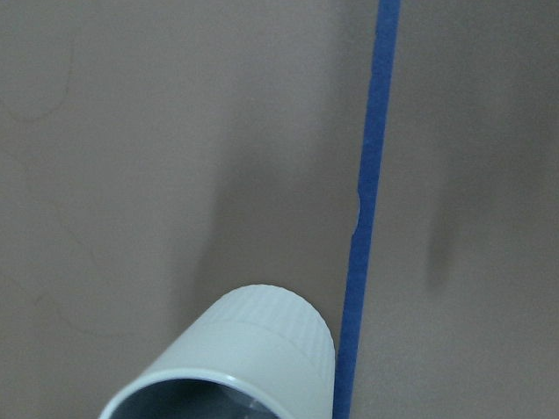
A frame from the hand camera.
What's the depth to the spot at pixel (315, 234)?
21.4 centimeters.

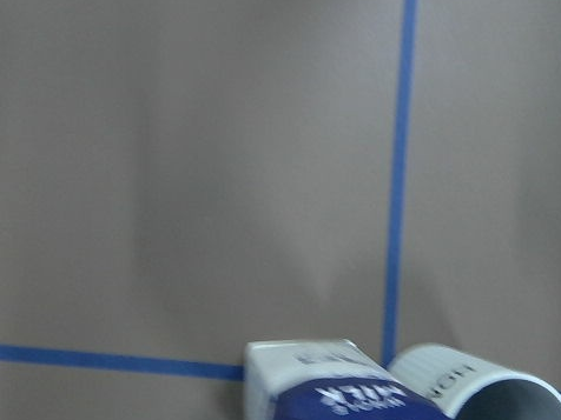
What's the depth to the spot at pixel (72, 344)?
35.2 centimeters.

